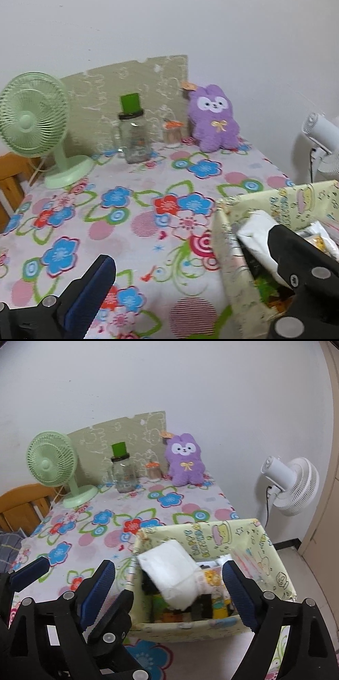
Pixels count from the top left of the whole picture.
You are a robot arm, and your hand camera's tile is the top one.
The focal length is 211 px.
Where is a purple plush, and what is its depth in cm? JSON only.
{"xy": [215, 119], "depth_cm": 56.2}
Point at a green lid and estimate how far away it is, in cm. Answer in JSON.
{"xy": [130, 103], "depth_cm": 47.6}
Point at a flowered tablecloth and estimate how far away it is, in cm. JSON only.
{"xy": [131, 214], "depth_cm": 38.5}
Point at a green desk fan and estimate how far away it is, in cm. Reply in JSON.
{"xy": [32, 125], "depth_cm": 33.6}
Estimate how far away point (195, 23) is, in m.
0.49
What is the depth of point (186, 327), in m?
0.21
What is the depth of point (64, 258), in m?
0.29
